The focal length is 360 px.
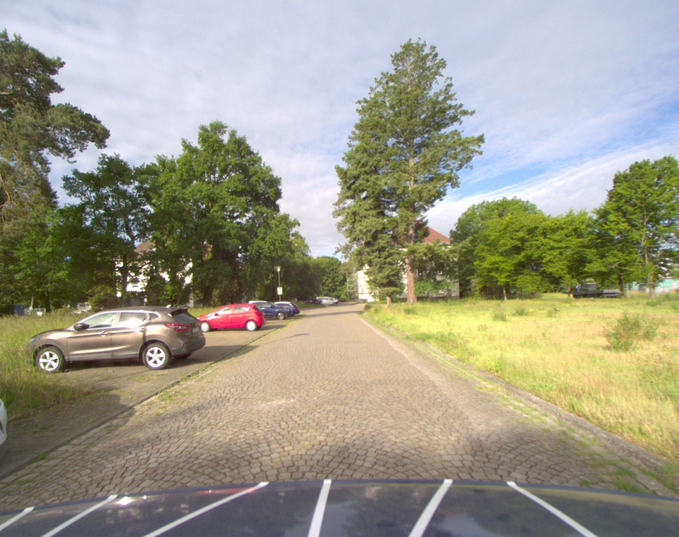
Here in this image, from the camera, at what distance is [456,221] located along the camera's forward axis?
6986 cm

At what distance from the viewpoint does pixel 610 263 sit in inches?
1268

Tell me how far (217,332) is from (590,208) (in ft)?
135

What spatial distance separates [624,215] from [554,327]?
79.2ft

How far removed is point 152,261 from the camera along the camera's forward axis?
38.2m

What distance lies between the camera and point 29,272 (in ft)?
153

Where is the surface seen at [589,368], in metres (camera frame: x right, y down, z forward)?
(5.00, 2.02, 7.20)

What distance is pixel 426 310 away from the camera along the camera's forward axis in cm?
2641

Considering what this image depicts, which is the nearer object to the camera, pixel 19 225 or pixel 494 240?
pixel 19 225

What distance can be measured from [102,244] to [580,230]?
4895cm

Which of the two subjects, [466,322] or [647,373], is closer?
[647,373]

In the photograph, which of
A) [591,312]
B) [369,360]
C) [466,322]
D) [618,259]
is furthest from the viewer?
[618,259]

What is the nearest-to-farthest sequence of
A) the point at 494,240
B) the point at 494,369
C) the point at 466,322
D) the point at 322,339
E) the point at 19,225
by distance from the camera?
1. the point at 494,369
2. the point at 322,339
3. the point at 466,322
4. the point at 19,225
5. the point at 494,240

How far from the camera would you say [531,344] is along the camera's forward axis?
10.1m

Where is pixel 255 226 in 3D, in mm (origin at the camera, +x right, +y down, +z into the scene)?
(-12031, -5719, 50680)

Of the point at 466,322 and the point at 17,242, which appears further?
the point at 17,242

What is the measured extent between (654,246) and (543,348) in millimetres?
33555

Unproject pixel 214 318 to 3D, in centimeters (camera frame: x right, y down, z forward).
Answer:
(-676, 273, 1873)

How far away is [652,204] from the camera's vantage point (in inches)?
1126

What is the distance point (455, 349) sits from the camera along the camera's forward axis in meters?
9.40

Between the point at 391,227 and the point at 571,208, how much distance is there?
20.2m

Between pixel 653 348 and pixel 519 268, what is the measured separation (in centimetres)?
4163

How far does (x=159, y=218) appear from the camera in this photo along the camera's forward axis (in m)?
36.9
